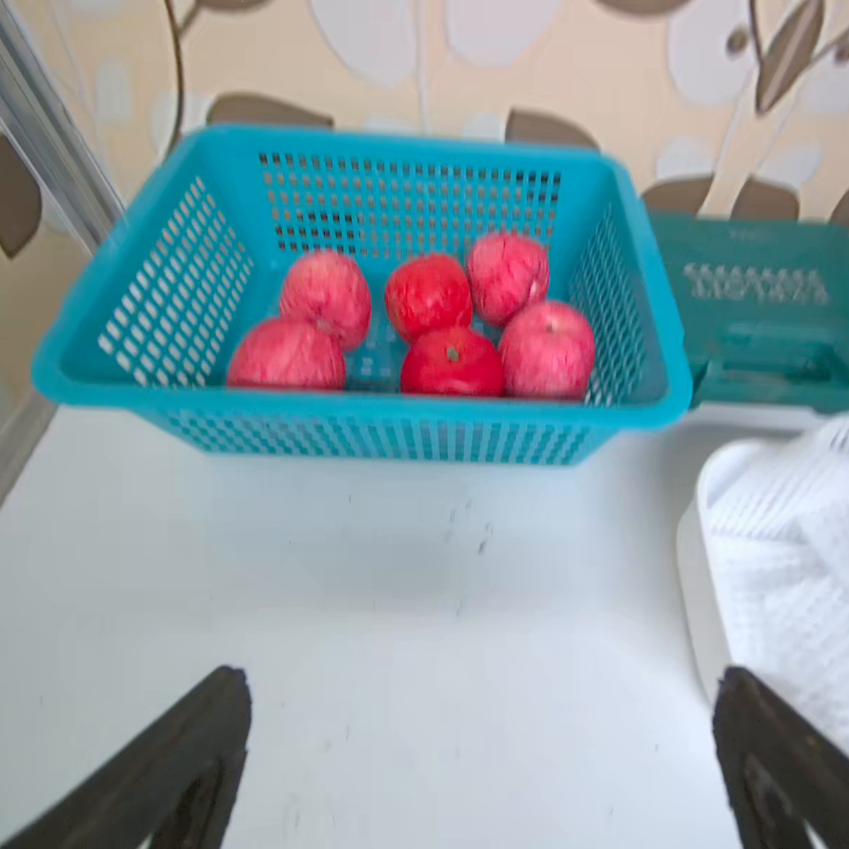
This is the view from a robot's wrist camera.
[request] What forward advance puts the fingertips level with the teal basket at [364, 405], in millimeters? A rough figure will do.
[reply] The gripper's remaining advance to be level with the teal basket is 157mm.
[request] Can you see if the teal basket is left of the fingertips?
[reply] Yes
